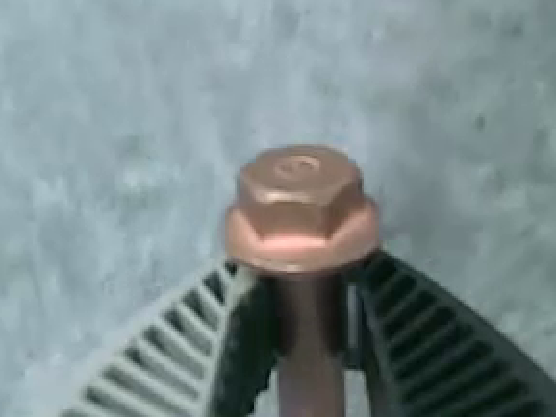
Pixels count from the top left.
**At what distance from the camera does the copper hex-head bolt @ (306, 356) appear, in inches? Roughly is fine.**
5

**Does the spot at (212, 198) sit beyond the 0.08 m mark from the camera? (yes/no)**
yes

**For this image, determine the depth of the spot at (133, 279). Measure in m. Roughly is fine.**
0.15

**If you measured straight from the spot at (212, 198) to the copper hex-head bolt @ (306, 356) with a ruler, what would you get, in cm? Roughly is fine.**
4

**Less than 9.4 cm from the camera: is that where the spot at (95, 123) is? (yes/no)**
no

